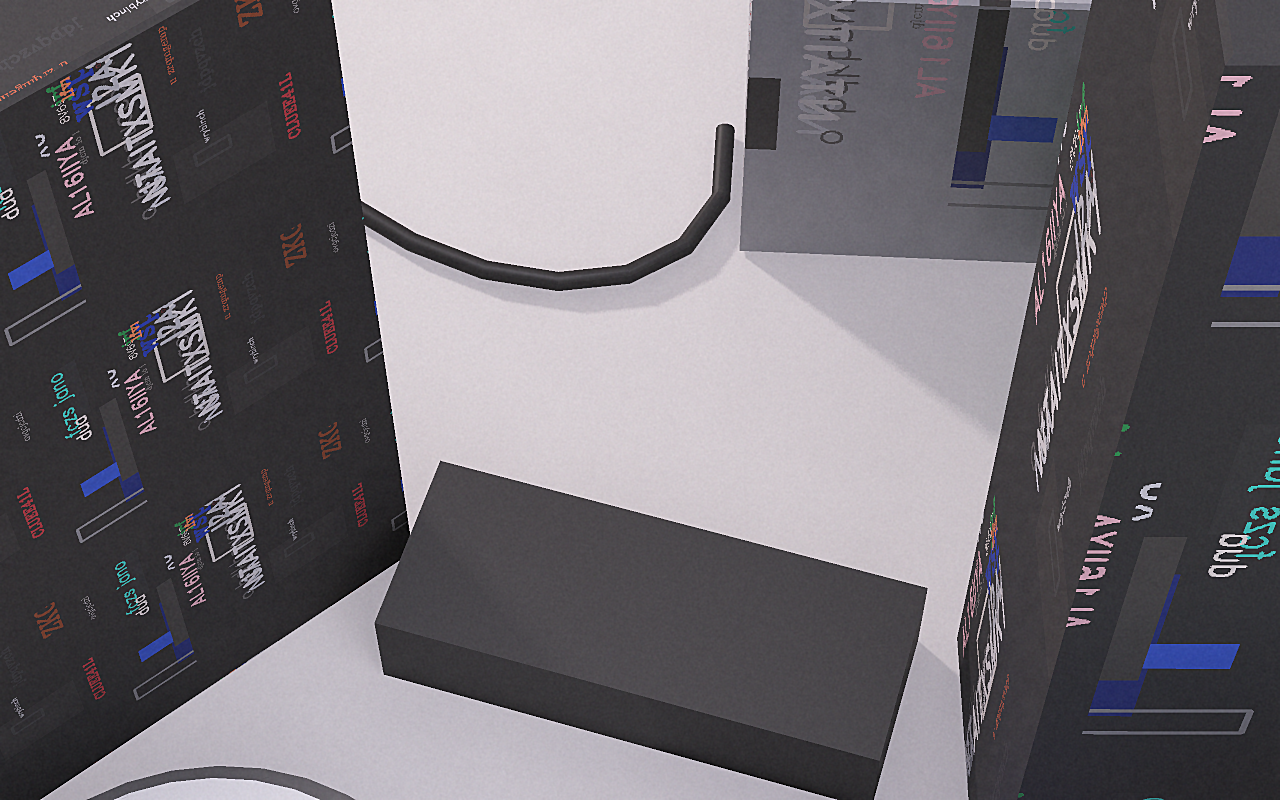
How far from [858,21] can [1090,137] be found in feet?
0.446

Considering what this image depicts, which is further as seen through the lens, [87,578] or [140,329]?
[87,578]

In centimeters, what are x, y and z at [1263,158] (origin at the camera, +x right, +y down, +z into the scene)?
(6.3, -2.4, 26.6)

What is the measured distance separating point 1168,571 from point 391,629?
16.2 centimetres

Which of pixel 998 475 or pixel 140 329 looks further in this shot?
pixel 998 475

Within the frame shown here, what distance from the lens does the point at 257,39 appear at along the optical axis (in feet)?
1.157

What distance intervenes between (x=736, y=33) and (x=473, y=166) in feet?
0.211

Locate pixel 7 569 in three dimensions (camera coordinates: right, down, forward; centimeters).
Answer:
(-9.6, 2.6, 40.1)

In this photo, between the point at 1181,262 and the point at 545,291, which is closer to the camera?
the point at 1181,262

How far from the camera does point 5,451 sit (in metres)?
0.380

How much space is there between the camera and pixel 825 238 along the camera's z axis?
0.516 m

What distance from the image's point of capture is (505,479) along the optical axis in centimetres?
47.0

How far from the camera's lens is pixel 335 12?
556 millimetres

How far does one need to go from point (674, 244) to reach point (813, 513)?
64mm

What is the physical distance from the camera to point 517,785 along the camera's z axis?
45.9 centimetres

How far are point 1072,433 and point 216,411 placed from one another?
0.138 metres

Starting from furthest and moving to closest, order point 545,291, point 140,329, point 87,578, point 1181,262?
point 545,291 → point 87,578 → point 140,329 → point 1181,262

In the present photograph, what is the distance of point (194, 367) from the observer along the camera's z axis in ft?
1.300

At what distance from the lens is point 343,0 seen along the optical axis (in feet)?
1.829

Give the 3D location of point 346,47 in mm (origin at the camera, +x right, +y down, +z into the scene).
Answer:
(-61, -74, 550)

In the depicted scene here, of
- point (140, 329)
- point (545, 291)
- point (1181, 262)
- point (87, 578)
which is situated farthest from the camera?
point (545, 291)

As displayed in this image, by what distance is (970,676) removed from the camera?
45.3 centimetres

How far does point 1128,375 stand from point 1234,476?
23 mm
